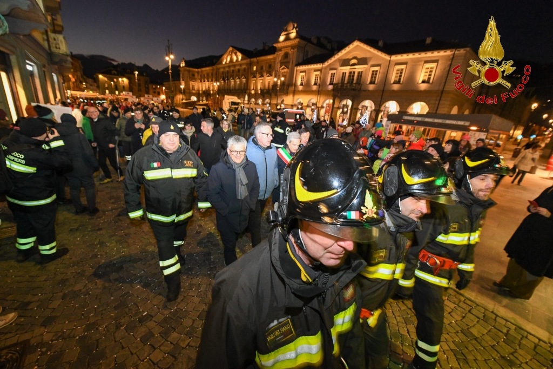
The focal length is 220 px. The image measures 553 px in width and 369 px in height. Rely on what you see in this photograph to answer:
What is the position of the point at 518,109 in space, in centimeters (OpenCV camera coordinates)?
(5029, -1568, 4675)

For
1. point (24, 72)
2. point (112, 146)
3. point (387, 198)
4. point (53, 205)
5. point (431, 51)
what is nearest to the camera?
point (387, 198)

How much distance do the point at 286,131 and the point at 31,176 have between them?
7968mm

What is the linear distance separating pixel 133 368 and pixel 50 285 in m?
2.08

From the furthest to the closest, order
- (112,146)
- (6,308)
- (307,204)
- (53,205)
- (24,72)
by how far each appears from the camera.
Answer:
(24,72)
(112,146)
(53,205)
(6,308)
(307,204)

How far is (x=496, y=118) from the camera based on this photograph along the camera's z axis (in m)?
15.0

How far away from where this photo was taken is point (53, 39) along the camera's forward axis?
1542 centimetres

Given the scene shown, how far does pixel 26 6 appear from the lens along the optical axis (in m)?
4.94

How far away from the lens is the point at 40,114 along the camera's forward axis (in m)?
5.47

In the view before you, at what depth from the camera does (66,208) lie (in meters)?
5.61

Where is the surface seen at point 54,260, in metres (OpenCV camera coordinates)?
(-3.80, 1.30, 3.84)

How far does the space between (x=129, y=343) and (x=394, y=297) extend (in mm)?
3562

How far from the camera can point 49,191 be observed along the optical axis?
11.7 feet

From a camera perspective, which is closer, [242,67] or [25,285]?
[25,285]

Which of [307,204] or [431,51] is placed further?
[431,51]

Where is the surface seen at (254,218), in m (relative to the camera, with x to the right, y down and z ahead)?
(-0.39, 0.61, 4.01)

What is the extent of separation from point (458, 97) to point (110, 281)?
119 feet

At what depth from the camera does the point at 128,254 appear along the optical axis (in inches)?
164

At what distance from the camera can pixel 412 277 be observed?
2.43m

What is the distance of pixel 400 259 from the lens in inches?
80.1

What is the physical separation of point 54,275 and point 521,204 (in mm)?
13564

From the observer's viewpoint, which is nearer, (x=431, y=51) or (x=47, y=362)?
(x=47, y=362)

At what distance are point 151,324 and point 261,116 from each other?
523 inches
